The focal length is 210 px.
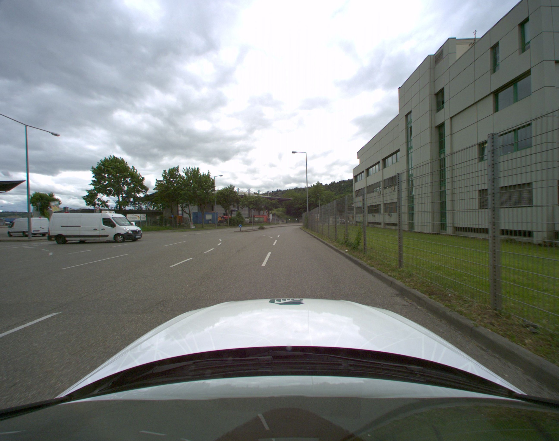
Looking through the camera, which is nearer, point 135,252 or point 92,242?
point 135,252

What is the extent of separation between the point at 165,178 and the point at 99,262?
3773 cm

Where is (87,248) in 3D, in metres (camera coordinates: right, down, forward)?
(-11.91, 1.75, 12.69)

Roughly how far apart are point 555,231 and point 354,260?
53.7 feet

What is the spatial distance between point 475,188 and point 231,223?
46242mm

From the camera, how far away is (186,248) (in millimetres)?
11662

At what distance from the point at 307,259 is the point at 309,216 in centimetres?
2132

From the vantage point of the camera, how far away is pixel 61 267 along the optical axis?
7.20 m

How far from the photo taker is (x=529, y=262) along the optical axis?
7328mm

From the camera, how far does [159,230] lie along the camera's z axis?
3794cm

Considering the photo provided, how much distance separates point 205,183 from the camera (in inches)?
1627

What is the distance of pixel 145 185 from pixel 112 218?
27.7 meters

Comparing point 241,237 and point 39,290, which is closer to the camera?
point 39,290

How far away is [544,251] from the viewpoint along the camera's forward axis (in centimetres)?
1167

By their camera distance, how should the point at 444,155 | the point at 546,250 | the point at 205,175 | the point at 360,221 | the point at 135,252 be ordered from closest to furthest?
1. the point at 444,155
2. the point at 360,221
3. the point at 135,252
4. the point at 546,250
5. the point at 205,175

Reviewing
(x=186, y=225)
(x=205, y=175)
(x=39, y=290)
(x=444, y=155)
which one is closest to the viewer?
(x=444, y=155)

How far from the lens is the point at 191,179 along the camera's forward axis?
39326 mm

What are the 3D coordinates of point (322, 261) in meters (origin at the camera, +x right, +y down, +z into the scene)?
(1.37, 1.50, 7.42)

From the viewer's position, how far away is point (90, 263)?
304 inches

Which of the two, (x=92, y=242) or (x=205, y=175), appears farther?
(x=205, y=175)

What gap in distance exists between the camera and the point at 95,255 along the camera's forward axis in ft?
32.2

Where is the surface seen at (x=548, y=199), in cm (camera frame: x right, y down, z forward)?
(1686, -126, 1330)

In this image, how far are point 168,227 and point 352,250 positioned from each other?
40128 mm
